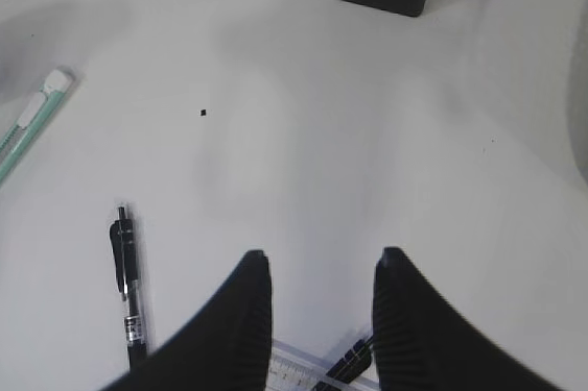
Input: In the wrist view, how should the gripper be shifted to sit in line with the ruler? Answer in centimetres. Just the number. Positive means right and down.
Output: [-1.5, 20.2]
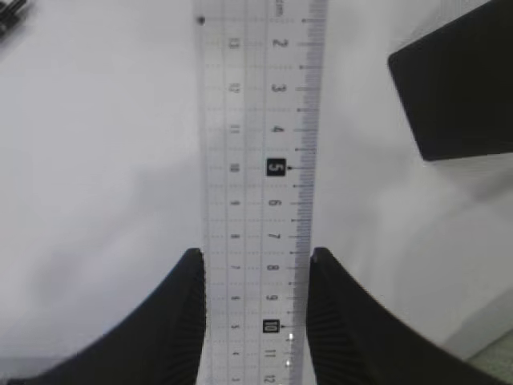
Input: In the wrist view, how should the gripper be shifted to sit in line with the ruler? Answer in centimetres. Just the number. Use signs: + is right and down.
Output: [0.2, -6.2]
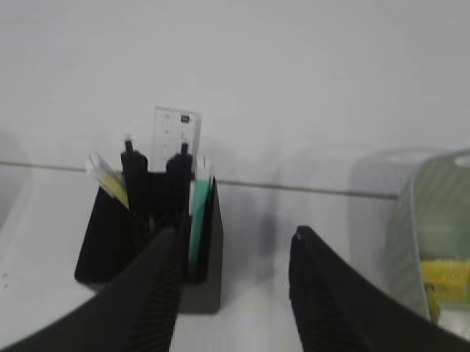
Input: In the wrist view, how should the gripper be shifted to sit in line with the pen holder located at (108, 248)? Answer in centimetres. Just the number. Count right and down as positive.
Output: [-7.8, 7.3]
